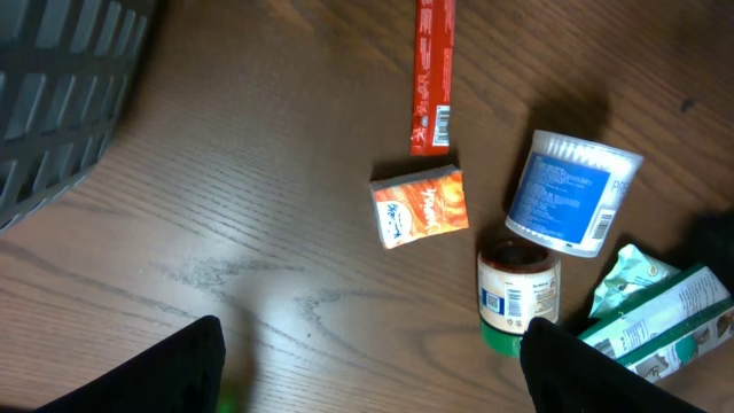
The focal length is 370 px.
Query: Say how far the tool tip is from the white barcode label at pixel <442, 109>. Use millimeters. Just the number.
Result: 238
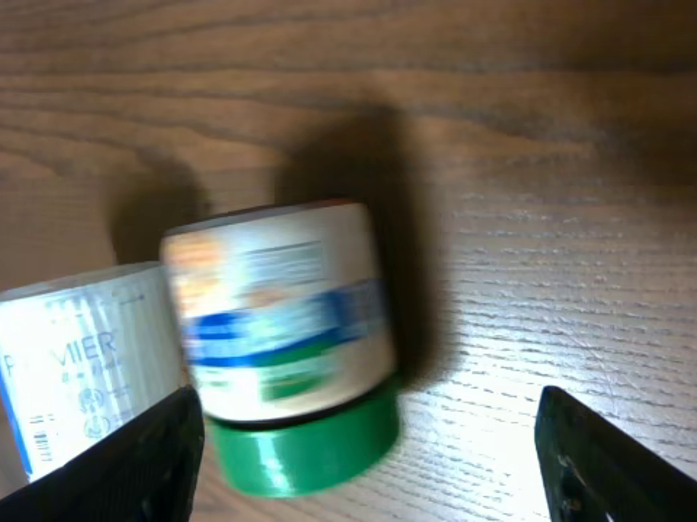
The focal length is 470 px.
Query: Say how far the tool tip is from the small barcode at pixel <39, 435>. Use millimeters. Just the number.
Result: 158
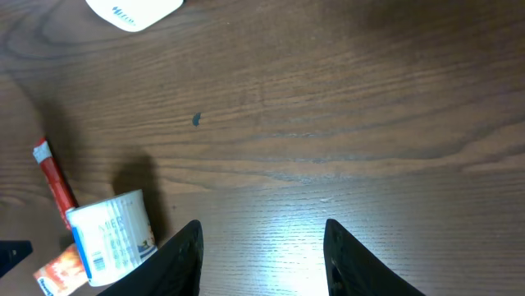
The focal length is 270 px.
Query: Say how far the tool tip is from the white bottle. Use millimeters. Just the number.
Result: 301
